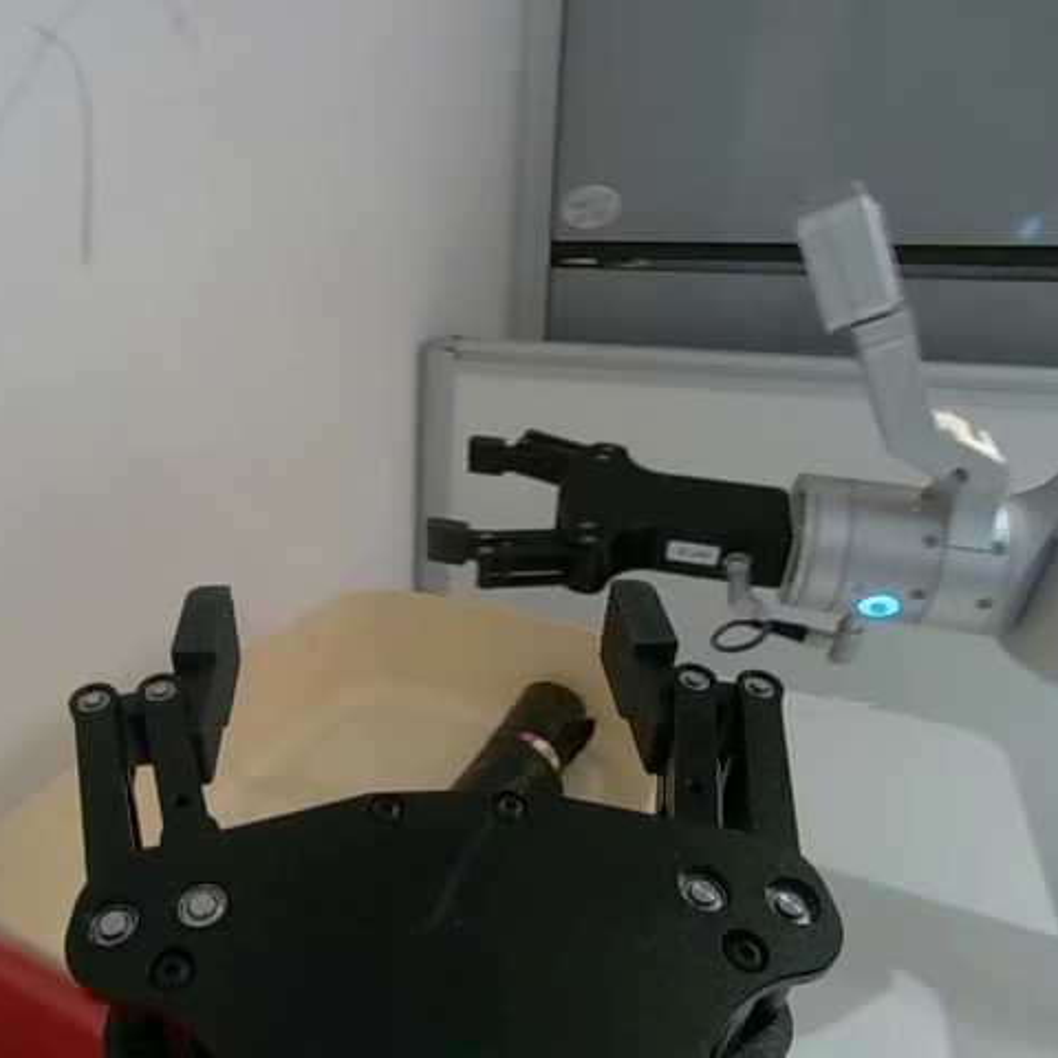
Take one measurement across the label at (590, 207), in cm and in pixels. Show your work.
True size ≈ 7.1 cm
Edges: (560, 207), (620, 207)
Size in pixels = 620 - 560 = 60 px
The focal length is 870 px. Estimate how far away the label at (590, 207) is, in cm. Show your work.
Depth = focal length × true size / size in pixels = 870 × 7.1 / 60 = 103.0 cm
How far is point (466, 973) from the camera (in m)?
0.101
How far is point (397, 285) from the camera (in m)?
0.789
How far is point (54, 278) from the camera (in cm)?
43.9
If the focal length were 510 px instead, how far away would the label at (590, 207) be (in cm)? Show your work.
Depth = focal length × true size / size in pixels = 510 × 7.1 / 60 = 60.4 cm
